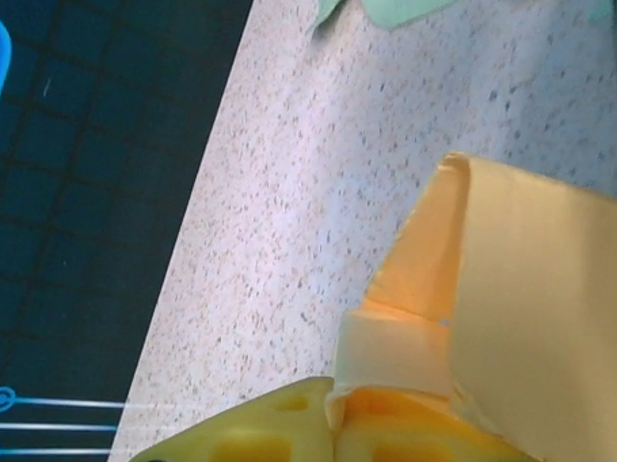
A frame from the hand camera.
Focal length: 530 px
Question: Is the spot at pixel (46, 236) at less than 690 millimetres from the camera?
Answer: yes

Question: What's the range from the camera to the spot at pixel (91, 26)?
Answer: The depth is 355 millimetres.

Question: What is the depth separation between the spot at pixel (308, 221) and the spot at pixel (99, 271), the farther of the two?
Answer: 99 millimetres behind.

